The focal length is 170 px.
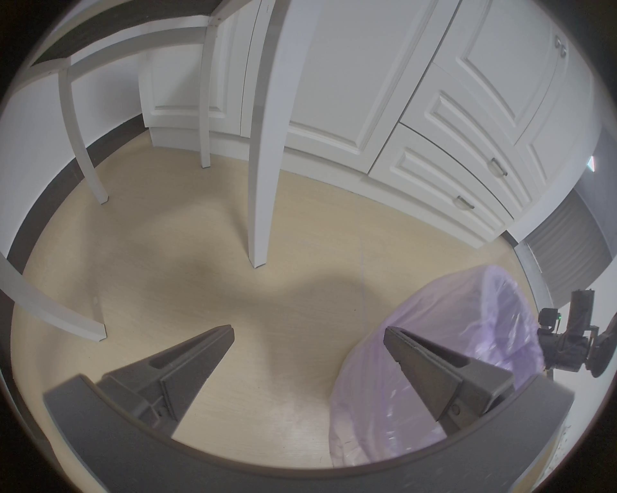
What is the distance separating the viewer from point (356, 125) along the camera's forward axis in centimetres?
36.3

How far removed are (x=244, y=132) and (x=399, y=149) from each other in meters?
0.440

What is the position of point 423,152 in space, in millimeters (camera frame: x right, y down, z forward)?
(332, -269, 376)

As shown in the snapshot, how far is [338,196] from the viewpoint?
0.511m

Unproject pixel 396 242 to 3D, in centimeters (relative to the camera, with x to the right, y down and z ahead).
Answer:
(26.6, -1.5, 46.5)

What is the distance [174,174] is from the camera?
379 millimetres

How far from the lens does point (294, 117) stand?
364 mm

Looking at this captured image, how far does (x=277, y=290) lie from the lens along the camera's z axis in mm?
290

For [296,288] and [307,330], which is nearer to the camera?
[307,330]

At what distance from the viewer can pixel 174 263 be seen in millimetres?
258

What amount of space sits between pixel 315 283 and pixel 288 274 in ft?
0.179

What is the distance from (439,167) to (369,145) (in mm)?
237

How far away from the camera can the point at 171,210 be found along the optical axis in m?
0.315

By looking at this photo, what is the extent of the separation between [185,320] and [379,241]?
1.565ft

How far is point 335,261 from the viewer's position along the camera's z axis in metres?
0.364

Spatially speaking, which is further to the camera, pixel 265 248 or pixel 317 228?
pixel 317 228

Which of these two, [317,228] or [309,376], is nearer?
[309,376]

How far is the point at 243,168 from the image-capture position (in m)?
0.468

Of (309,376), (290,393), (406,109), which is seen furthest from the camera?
(406,109)

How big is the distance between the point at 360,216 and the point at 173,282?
0.488 meters

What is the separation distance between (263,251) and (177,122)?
0.530 metres

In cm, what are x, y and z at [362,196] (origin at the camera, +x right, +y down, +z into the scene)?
(19.0, -17.5, 55.1)

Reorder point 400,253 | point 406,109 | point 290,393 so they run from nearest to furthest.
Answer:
1. point 290,393
2. point 406,109
3. point 400,253
